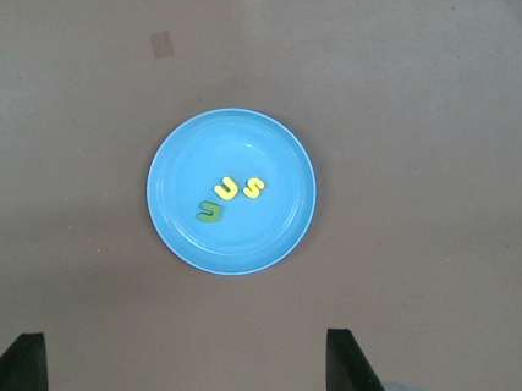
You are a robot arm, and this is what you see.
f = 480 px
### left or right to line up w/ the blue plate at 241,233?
right

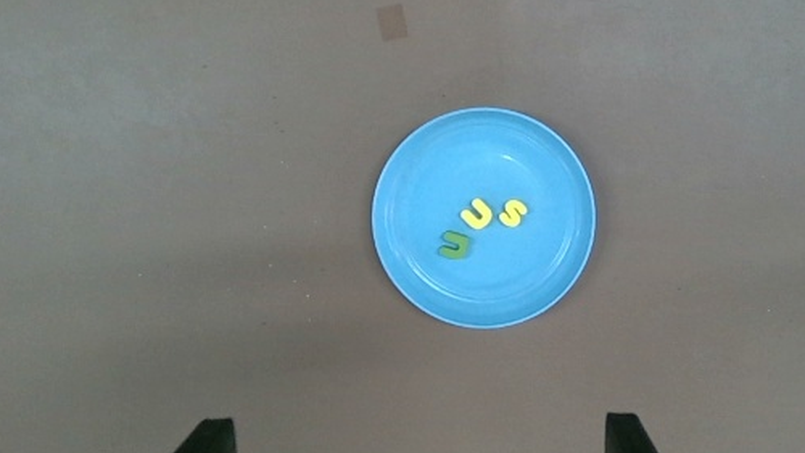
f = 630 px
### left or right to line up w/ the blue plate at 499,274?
right

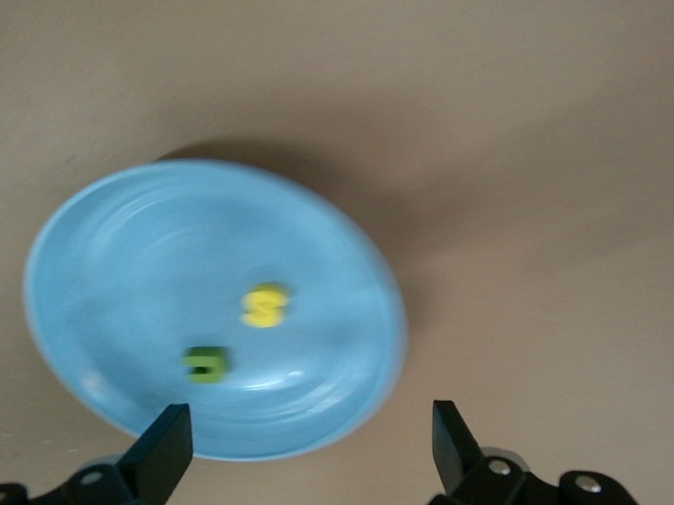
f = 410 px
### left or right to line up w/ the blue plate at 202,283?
left

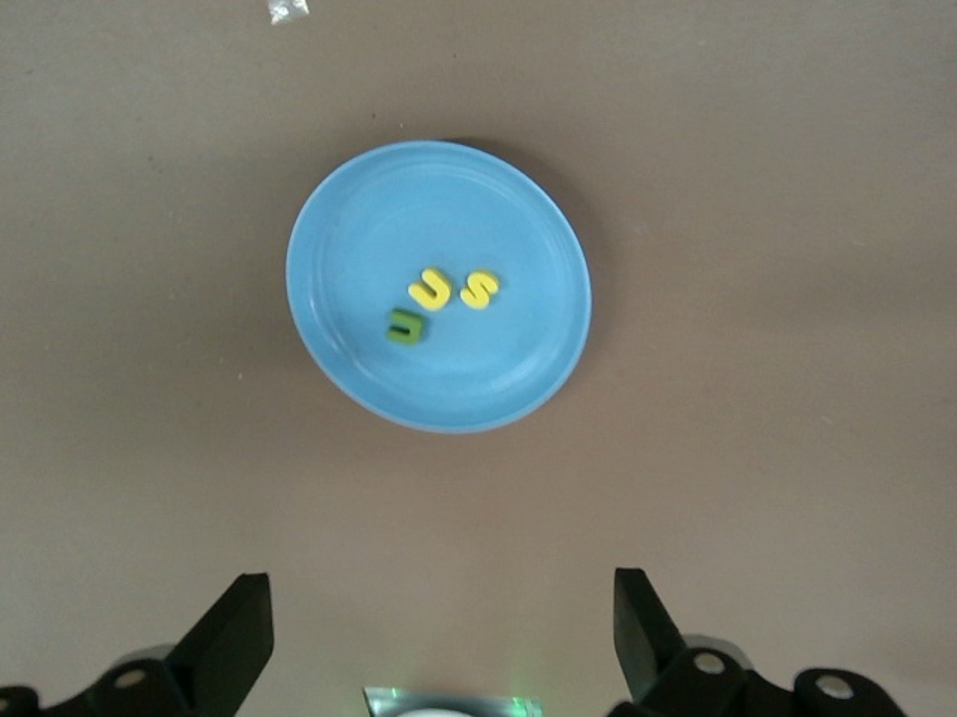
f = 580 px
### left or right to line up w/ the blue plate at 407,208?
left

